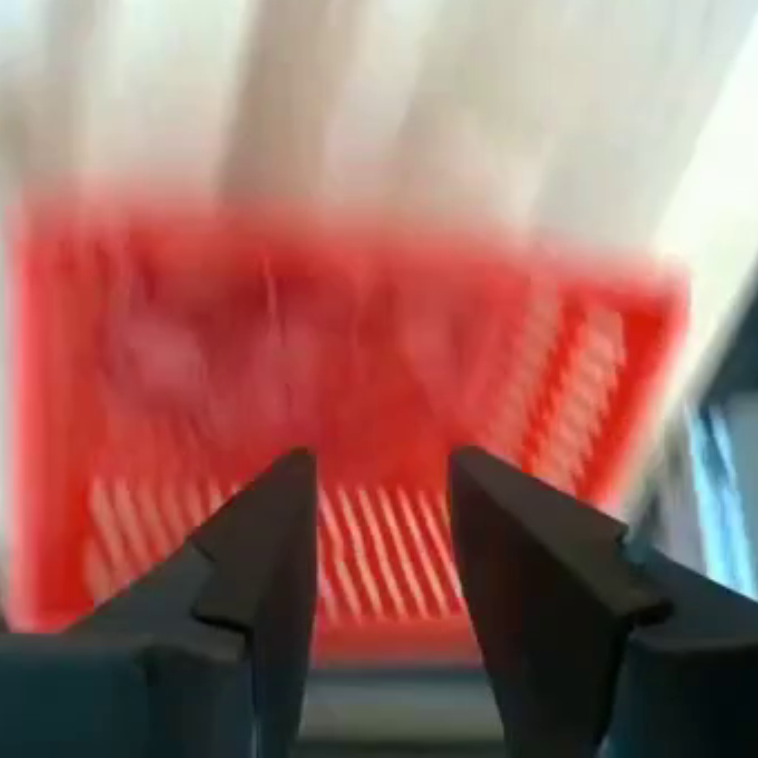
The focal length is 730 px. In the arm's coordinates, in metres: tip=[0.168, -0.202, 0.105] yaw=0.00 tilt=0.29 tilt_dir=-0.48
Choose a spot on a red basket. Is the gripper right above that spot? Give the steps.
Red basket: pixel (230, 342)
Where the gripper would land: (251, 259)
Offset right in the picture ~ -0.007 m
Offset up in the picture ~ -0.025 m
Picture right, in the arm's axes = (cos(yaw), sin(yaw)) = (cos(0.00), sin(0.00)) = (1.000, 0.000)
Picture up, in the arm's axes = (-sin(yaw), cos(yaw)) = (0.000, 1.000)
Move = offset right * picture right + offset up * picture up = -0.007 * (1.000, 0.000) + (-0.025) * (0.000, 1.000) = (-0.007, -0.025) m
Goal = tip + move = (0.168, -0.202) + (-0.007, -0.025) = (0.161, -0.227) m
Length of the move = sqrt((-0.007)**2 + (-0.025)**2) = 0.026 m
Lined up (within 0.02 m)? 0.026 >= 0.02, so no
